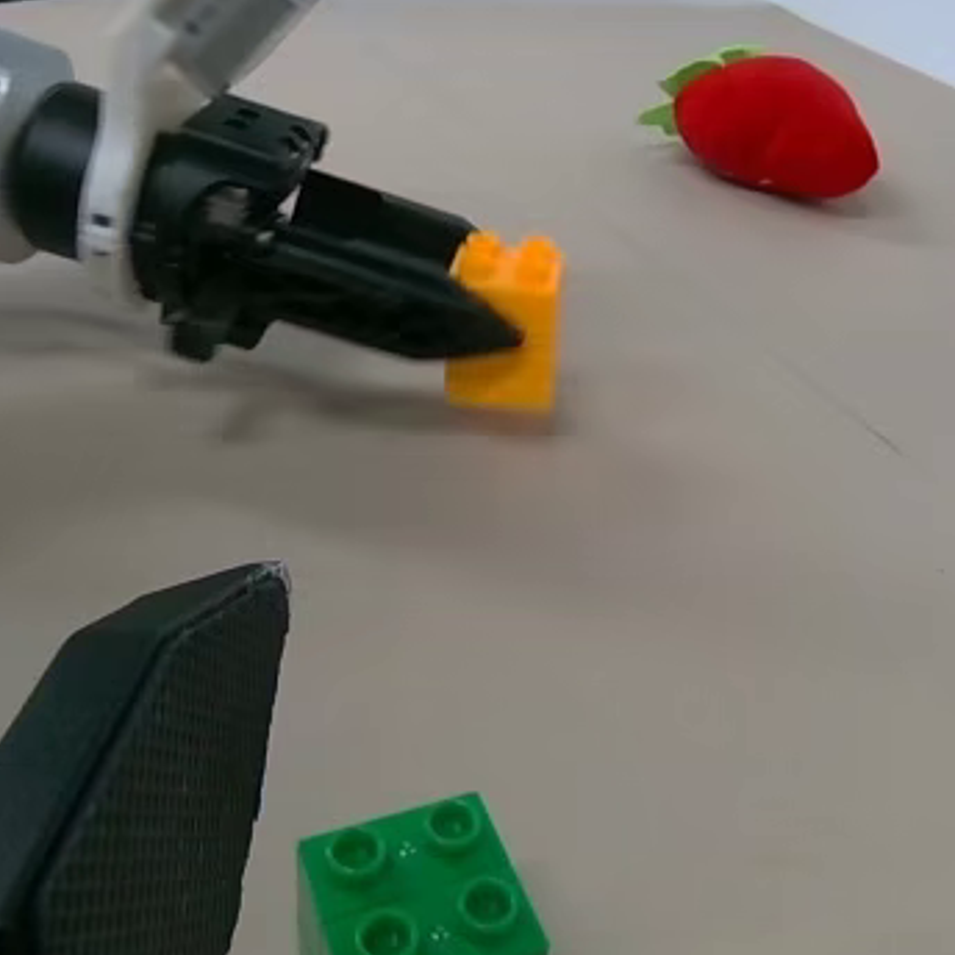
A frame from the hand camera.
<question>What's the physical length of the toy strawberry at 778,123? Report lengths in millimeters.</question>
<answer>104</answer>
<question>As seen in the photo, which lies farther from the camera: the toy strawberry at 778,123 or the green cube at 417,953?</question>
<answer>toy strawberry</answer>
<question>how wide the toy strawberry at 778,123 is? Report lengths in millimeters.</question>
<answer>64</answer>
